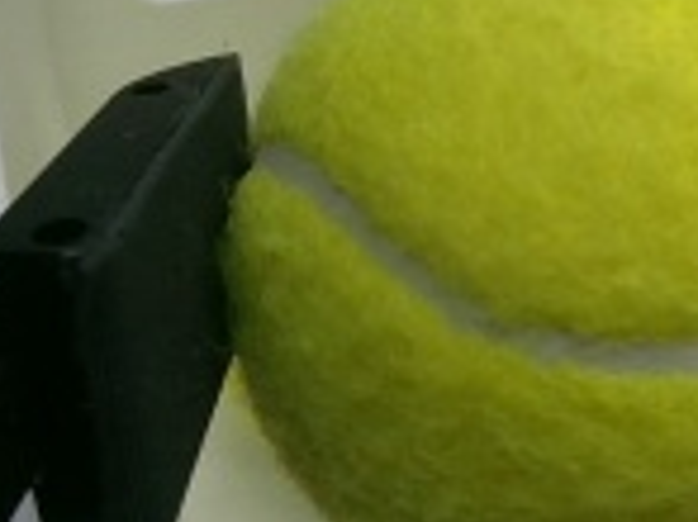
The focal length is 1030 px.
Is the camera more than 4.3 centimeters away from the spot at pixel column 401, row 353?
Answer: yes
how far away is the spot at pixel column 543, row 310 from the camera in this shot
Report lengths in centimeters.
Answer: 6.1
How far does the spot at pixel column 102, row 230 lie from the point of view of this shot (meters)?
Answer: 0.075
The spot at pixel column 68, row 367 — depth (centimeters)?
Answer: 7.6
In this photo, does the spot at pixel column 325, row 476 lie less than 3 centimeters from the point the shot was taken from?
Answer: no
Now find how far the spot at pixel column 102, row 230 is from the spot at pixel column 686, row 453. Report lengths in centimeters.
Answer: 4.2
